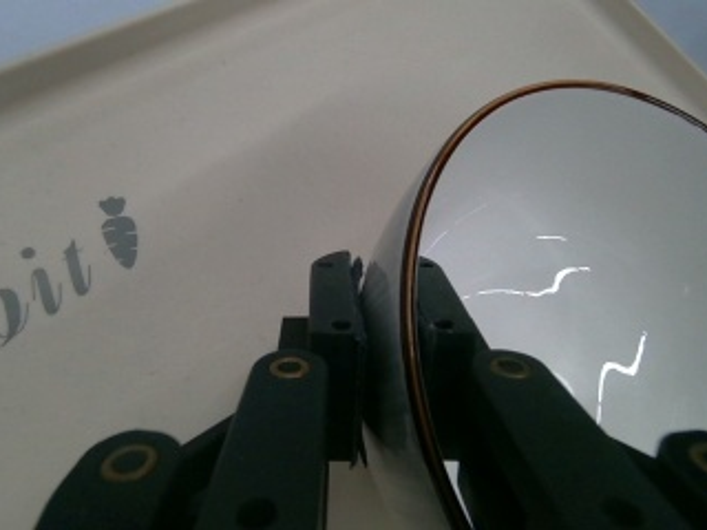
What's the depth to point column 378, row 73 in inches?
6.9 inches
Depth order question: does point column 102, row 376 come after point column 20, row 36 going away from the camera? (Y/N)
N
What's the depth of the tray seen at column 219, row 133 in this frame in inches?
5.6 inches
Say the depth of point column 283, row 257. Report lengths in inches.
5.3 inches
